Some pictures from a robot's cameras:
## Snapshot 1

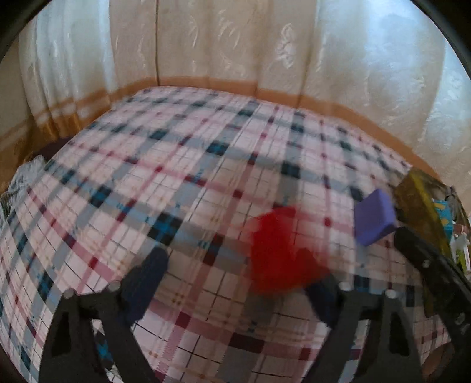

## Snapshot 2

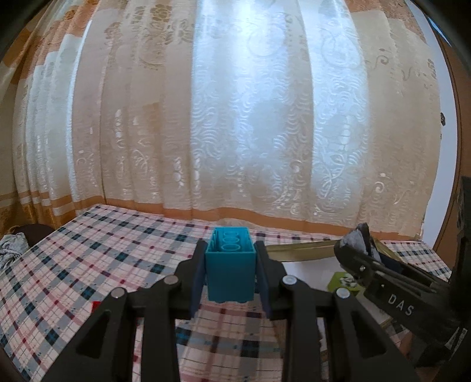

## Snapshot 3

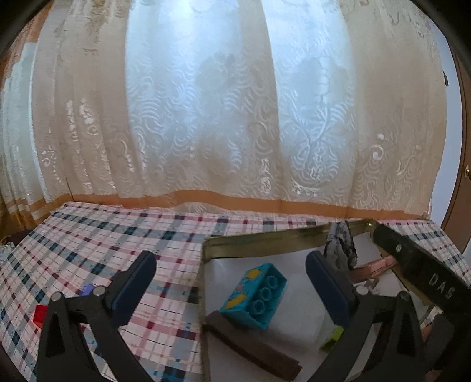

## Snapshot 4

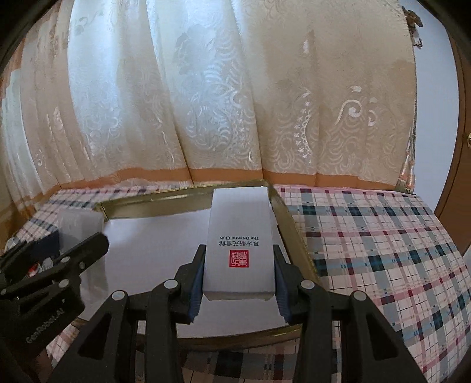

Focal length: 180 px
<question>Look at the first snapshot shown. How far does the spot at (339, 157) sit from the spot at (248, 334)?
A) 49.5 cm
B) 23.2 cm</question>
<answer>B</answer>
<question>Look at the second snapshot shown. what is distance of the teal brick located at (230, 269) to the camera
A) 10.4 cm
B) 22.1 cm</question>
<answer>A</answer>
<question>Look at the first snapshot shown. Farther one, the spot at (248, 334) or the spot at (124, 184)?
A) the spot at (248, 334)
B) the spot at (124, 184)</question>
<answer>B</answer>
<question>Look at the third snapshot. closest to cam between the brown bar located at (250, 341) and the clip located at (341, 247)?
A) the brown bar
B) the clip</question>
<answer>A</answer>
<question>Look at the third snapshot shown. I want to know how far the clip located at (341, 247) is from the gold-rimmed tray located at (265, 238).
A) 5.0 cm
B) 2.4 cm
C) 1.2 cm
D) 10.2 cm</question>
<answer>D</answer>
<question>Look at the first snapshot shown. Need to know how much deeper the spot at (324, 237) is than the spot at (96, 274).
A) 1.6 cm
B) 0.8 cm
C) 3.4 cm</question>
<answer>C</answer>
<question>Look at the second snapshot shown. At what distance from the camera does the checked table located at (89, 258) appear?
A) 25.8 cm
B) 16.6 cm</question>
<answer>A</answer>
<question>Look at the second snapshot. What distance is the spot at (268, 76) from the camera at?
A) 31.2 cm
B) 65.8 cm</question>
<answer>A</answer>
